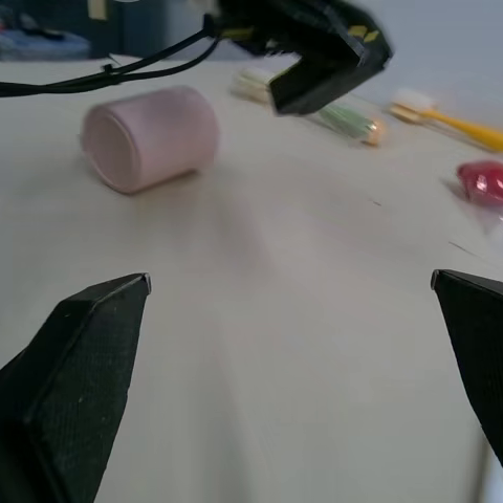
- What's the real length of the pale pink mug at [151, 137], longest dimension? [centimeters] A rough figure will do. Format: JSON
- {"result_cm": 12}
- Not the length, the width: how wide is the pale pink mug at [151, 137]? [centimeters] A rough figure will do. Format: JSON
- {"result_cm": 7}
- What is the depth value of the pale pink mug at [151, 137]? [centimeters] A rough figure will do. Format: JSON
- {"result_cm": 34}
